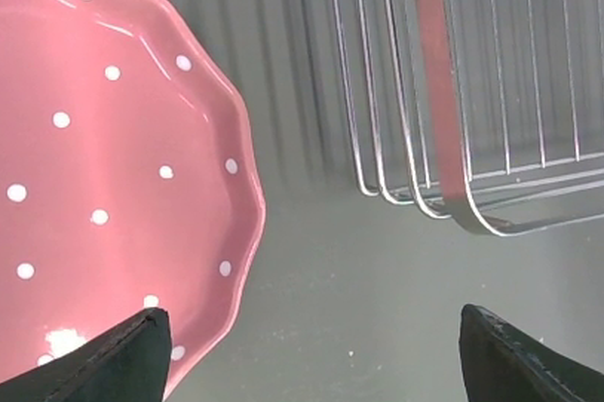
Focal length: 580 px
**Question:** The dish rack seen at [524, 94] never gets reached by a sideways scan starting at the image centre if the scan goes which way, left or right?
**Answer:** Left.

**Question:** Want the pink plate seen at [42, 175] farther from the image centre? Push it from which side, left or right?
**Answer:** Right.

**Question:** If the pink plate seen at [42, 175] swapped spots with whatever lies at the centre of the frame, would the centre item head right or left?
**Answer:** Left.

